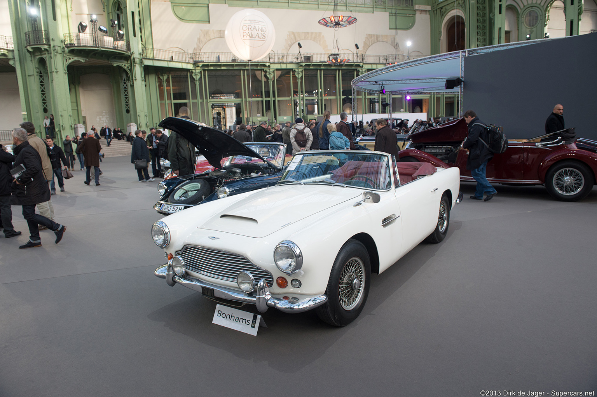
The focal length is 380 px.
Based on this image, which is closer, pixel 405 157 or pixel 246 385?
pixel 246 385

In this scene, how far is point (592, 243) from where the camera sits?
5172 millimetres

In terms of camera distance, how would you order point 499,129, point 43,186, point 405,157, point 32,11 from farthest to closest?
point 32,11, point 405,157, point 499,129, point 43,186

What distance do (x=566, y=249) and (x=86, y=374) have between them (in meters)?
5.53

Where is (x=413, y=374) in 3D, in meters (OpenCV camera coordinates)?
(0.80, 1.22, 2.64)

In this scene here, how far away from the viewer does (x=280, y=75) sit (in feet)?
113

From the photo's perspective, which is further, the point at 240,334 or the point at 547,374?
the point at 240,334

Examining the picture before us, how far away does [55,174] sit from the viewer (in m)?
12.4

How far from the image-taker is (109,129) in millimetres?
27391

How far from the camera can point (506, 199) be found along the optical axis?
27.2 ft

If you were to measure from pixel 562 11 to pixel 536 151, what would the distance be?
3824 cm

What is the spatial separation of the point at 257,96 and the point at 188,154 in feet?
90.9

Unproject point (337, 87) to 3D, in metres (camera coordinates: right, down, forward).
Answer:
(3.58, -10.32, 35.28)

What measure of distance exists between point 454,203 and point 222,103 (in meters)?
30.3

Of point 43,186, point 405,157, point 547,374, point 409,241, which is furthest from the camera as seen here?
point 405,157

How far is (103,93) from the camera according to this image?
1180 inches

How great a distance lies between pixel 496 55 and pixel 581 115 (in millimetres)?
2802

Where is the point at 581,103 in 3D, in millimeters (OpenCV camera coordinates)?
(7428, -2506, 10000)

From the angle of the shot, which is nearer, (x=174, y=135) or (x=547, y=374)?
(x=547, y=374)

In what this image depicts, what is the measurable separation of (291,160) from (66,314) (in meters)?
2.97

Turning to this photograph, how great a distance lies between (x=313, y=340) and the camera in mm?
3119

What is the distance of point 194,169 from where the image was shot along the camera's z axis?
8.21m

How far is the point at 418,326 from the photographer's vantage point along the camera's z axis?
3.28m
